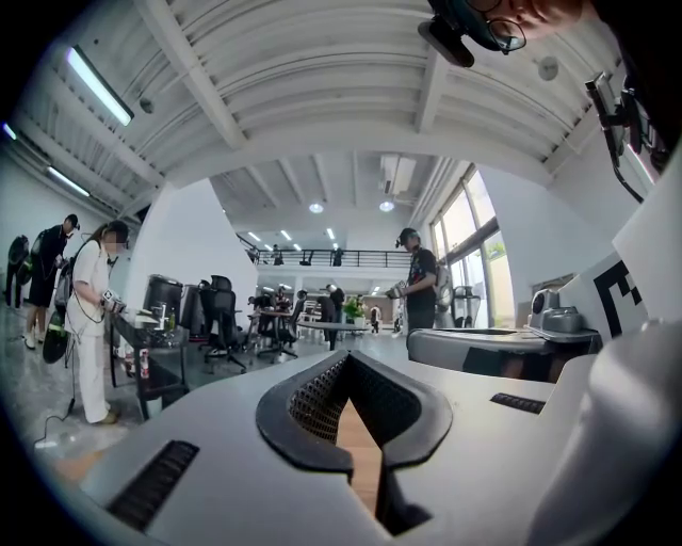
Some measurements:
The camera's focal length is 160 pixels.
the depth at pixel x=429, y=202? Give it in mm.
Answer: About 5001mm.
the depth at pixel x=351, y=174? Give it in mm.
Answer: About 5340mm.
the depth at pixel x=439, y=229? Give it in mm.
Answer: About 5267mm.
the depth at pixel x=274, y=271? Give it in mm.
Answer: About 6397mm.
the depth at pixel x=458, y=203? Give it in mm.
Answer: About 3954mm.
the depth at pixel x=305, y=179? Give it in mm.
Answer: About 5710mm.
